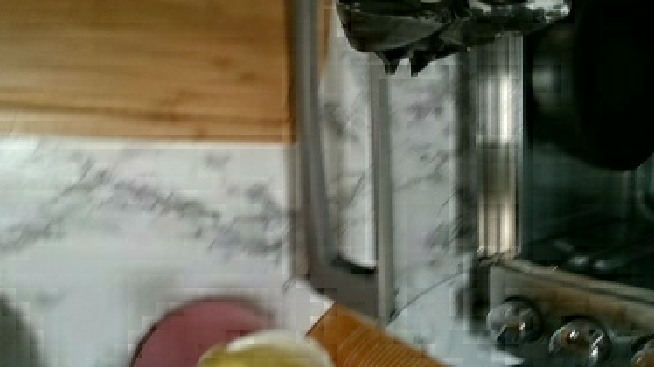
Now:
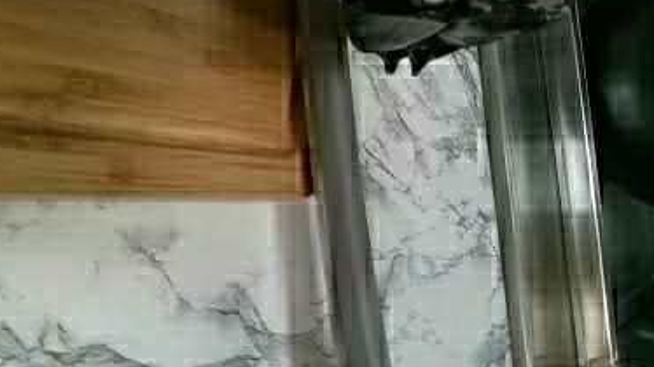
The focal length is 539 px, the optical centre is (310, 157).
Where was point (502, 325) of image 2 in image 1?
[452, 222]
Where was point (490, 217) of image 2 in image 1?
[449, 155]
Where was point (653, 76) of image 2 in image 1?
[563, 68]
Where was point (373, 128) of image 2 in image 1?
[352, 101]
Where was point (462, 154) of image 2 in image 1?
[428, 115]
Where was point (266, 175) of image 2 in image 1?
[274, 133]
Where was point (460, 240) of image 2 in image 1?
[421, 168]
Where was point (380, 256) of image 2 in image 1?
[352, 173]
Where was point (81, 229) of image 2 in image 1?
[189, 155]
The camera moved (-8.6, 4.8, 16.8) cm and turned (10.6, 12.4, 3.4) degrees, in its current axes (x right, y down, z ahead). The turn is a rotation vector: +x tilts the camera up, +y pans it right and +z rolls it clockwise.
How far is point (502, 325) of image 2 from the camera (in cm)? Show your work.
Match in image 1: (452, 222)
Lens distortion: small
Corrected for the turn = (452, 222) rotated by (-10.6, -12.4, -3.4) degrees = (342, 318)
Parallax in x = 342 - 502 = -160 px
Pixels from centre = 342 - 310 = 32 px
Depth = (focal length · move right - pixels from centre · move ahead) / parallax = (539 · (-8.6) - 32 · 16.8) / (-160) = (-4635.4 - 537.6) / (-160) = -5173 / (-160) = 32.3 cm
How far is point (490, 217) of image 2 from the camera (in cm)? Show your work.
Match in image 1: (449, 155)
Lens distortion: small
Corrected for the turn = (449, 155) rotated by (-10.6, -12.4, -3.4) degrees = (333, 250)
Parallax in x = 333 - 490 = -157 px
Pixels from centre = 333 - 310 = 23 px
Depth = (focal length · move right - pixels from centre · move ahead) / parallax = (539 · (-8.6) - 23 · 16.8) / (-157) = (-4635.4 - 386.4) / (-157) = -5021.8 / (-157) = 32.0 cm
